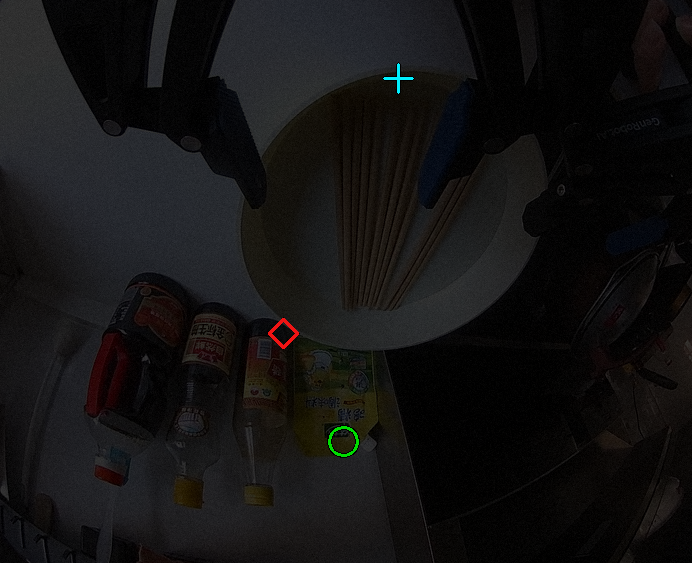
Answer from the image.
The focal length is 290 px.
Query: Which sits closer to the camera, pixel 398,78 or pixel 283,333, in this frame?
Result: In the depth comparison of pixel 398,78 and pixel 283,333, the closer one is pixel 398,78.
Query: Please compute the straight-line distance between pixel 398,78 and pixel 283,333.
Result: The 3D distance between pixel 398,78 and pixel 283,333 comes to 0.331m.
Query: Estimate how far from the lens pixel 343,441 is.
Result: The camera sees pixel 343,441 at a depth of 0.359m.
